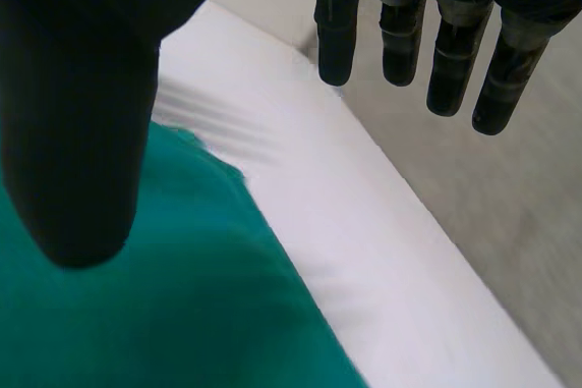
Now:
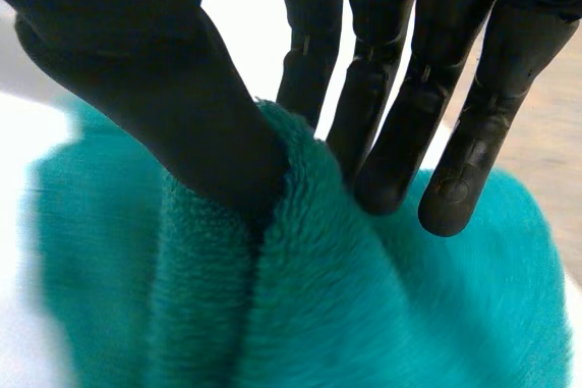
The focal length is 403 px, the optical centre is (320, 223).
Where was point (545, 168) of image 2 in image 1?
[422, 129]
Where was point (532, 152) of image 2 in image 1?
[411, 114]
